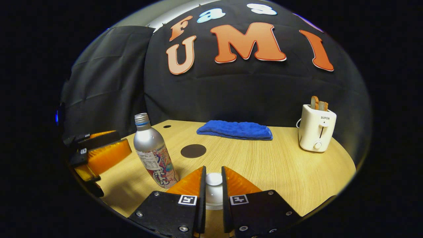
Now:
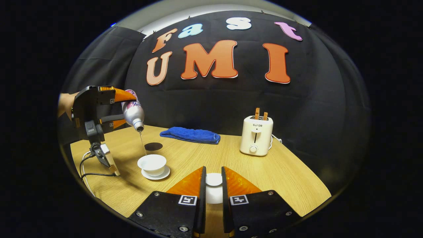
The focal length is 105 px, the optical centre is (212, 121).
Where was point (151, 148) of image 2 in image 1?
[192, 155]
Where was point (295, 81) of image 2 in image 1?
[337, 70]
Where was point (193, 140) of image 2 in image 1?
[243, 138]
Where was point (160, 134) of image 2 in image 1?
[198, 131]
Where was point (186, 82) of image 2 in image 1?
[222, 67]
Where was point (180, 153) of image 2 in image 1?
[234, 157]
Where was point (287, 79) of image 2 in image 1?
[331, 67]
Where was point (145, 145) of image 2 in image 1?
[183, 150]
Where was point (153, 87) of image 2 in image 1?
[180, 76]
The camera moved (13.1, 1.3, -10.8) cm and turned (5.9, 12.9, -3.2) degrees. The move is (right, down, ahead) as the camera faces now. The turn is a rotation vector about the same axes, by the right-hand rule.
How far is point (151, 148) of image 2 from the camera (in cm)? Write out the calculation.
Same point in image 1: (192, 155)
Lens distortion: too large to triangulate
Estimated depth: about 42.5 cm
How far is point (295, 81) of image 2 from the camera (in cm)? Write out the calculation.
Same point in image 1: (337, 70)
Lens distortion: too large to triangulate
Estimated depth: about 39.5 cm
